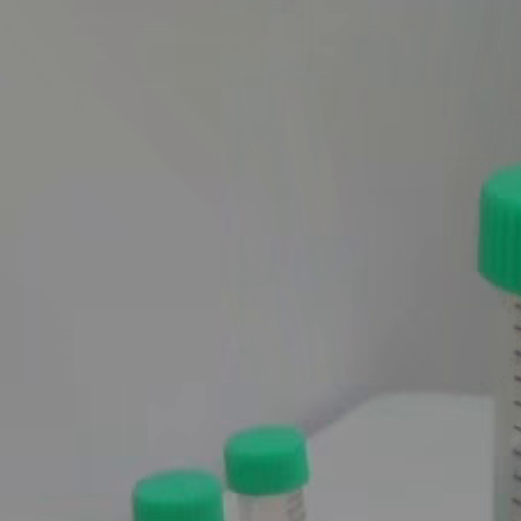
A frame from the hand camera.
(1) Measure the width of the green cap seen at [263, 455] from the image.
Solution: 21mm
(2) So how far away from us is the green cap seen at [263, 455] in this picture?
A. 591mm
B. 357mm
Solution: B
